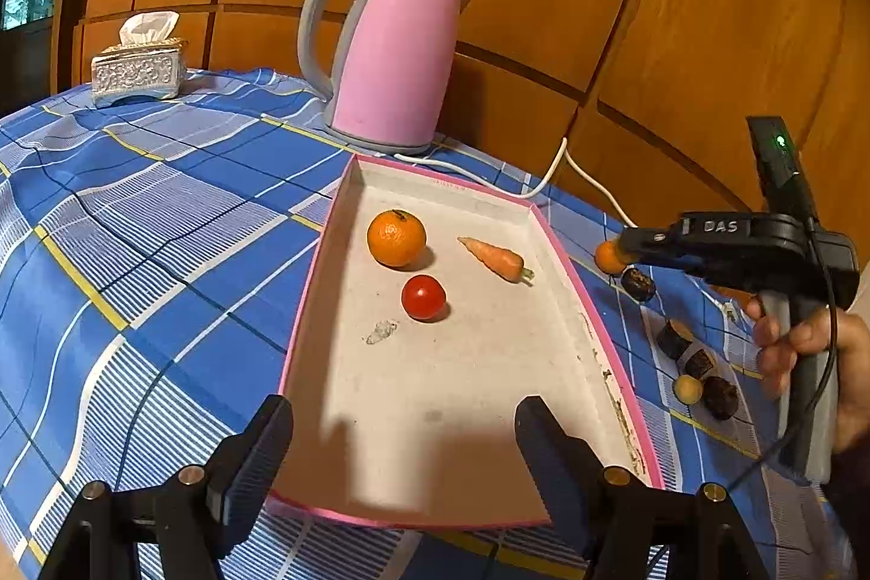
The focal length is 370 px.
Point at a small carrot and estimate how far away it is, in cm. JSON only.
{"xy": [494, 259], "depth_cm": 28.1}
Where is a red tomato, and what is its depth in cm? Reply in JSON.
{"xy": [423, 298], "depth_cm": 21.2}
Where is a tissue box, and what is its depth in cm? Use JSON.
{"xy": [137, 68], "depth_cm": 39.4}
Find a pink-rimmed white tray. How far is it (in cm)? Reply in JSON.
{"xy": [555, 251], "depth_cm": 29.6}
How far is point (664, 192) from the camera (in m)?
0.474
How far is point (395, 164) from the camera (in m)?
0.331
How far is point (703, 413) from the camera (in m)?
0.249
